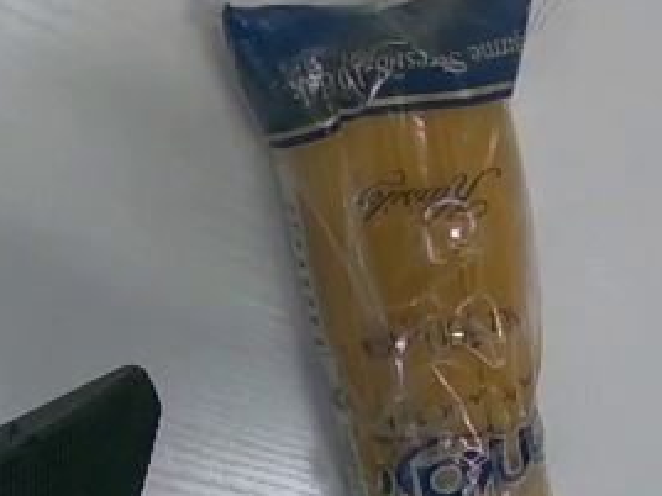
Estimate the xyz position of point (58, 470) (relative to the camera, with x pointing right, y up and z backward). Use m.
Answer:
(-0.032, -0.026, -0.119)

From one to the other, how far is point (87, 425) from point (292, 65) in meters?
0.11

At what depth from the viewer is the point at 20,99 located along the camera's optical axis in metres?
0.23

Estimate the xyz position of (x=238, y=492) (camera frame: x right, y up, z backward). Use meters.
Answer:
(-0.025, -0.068, -0.272)

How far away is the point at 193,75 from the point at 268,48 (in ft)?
0.09

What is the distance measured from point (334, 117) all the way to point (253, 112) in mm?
20

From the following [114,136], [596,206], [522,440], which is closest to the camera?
[114,136]

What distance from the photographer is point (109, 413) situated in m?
0.14

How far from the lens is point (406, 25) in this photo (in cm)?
22.6

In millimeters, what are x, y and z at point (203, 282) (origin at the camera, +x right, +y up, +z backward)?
(-31, -9, -252)

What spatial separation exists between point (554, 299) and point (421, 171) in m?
0.09

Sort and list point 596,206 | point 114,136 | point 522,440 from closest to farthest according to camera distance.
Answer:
point 114,136 < point 522,440 < point 596,206

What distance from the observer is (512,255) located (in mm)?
244

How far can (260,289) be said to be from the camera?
25.9 cm

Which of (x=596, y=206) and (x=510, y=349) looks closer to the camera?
(x=510, y=349)

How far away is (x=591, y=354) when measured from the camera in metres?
0.31

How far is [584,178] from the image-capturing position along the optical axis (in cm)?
29.0

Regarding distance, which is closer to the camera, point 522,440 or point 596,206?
point 522,440

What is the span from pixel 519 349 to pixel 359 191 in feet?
0.21

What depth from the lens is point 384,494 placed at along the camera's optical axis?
0.26 m

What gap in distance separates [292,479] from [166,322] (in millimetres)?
61

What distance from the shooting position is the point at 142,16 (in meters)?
0.23

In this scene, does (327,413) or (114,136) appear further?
(327,413)
